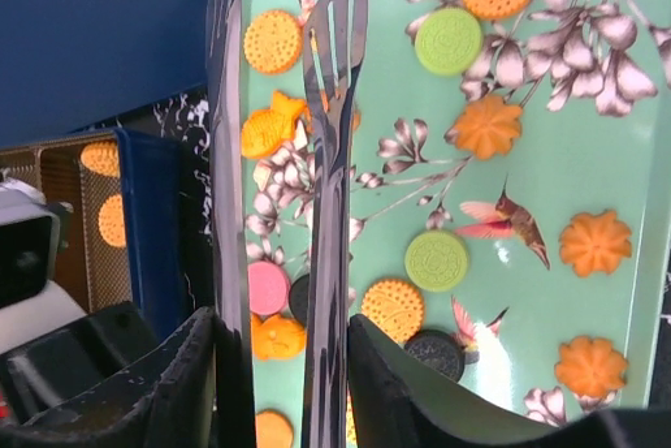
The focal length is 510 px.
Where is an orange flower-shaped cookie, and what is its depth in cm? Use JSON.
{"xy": [593, 240], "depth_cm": 32.5}
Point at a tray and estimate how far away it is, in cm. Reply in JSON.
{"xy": [600, 146], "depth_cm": 32.7}
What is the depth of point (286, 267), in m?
0.417
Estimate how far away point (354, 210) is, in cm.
39.1
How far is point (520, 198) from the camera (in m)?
0.348
